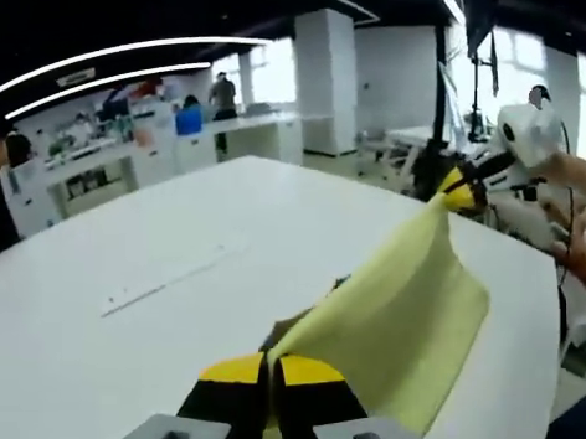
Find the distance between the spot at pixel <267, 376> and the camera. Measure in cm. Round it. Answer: around 10 centimeters
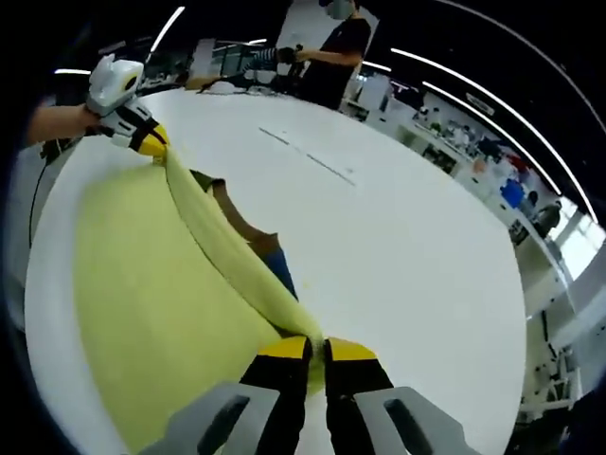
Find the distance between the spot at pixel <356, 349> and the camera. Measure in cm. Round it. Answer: around 9 centimeters
